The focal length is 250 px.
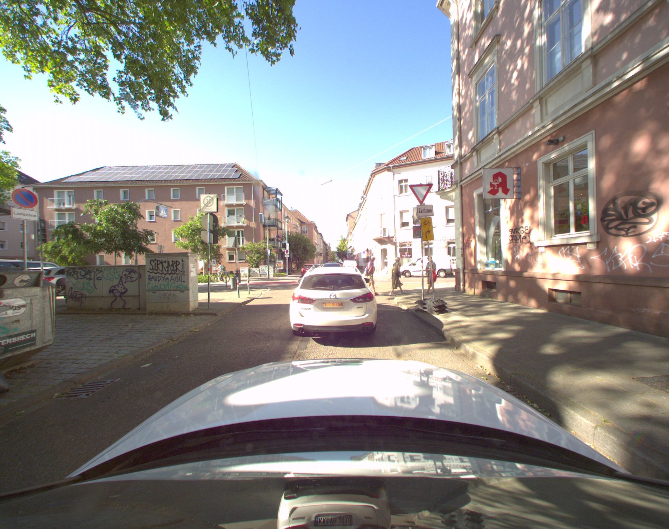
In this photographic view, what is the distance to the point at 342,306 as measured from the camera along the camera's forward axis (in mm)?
4644

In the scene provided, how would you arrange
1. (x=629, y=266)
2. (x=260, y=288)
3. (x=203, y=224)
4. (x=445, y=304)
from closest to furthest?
1. (x=629, y=266)
2. (x=445, y=304)
3. (x=260, y=288)
4. (x=203, y=224)

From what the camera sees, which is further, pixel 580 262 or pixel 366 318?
pixel 580 262

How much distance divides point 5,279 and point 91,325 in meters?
3.79

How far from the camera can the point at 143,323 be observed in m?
6.71

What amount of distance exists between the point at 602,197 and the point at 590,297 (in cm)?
188

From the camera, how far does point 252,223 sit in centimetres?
3262

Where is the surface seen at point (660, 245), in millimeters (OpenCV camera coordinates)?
(4952, -261, 3857)

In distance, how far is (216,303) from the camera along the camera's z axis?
363 inches

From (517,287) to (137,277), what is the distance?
456 inches

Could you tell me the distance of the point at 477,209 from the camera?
8852 millimetres

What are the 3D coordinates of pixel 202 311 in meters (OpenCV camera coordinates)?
(-4.33, 1.53, 7.91)

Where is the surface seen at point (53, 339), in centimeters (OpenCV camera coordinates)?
(-475, 125, 415)

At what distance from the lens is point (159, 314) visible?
7736 mm

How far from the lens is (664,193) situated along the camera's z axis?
377 centimetres

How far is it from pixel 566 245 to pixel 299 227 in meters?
64.9

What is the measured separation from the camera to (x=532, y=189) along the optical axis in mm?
6341

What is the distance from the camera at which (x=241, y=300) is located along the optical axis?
10274mm

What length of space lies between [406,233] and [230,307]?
22896mm

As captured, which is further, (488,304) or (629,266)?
(488,304)

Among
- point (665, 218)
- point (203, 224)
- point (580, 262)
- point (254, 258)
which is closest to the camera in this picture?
point (665, 218)

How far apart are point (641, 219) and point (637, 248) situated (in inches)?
18.0
